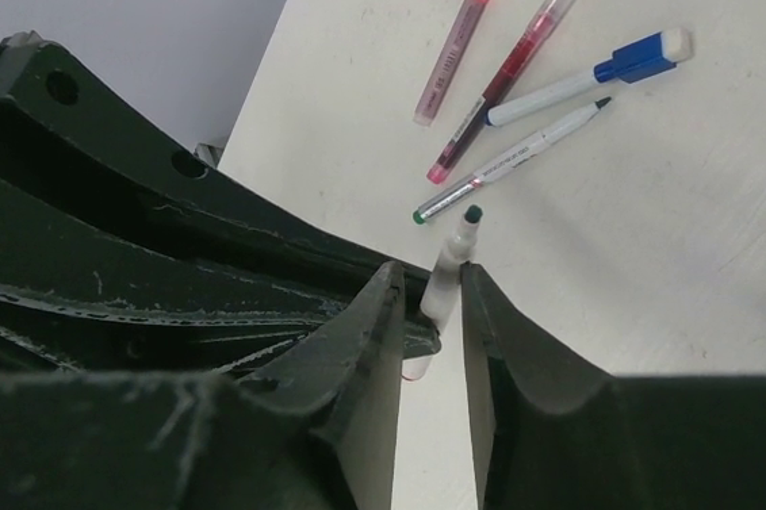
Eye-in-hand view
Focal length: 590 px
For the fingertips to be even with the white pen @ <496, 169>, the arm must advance 12.8 centimetres.
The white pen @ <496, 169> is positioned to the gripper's right.
